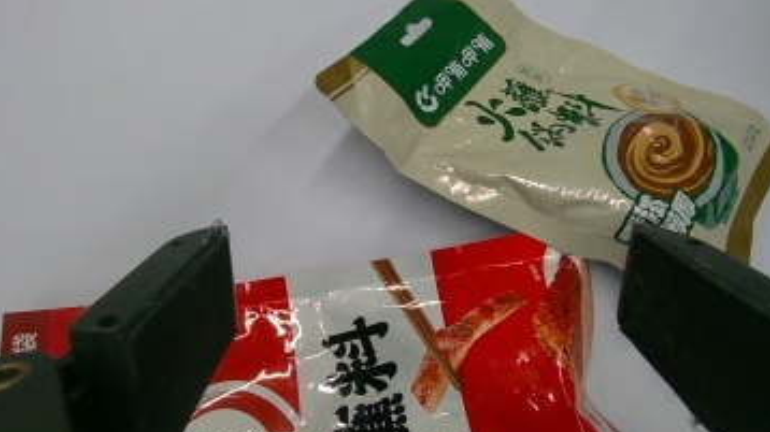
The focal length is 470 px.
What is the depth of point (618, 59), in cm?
23.3
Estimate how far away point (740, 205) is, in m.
0.181
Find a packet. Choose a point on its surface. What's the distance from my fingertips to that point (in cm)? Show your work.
Where the fingertips would meet: pixel (416, 252), depth ≈ 11.4 cm
Packet: pixel (579, 149), depth ≈ 18.6 cm
Ahead = object depth - fingertip depth = 18.6 - 11.4 = 7.2 cm
Right of the fingertips ≈ 7.1 cm
Down from the fingertips ≈ -3.6 cm
Total distance = sqrt(ahead^2 + right^2 + down^2) = sqrt(7.2^2 + 7.1^2 + (-3.6)^2) = 10.7 cm
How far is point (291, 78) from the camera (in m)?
0.240
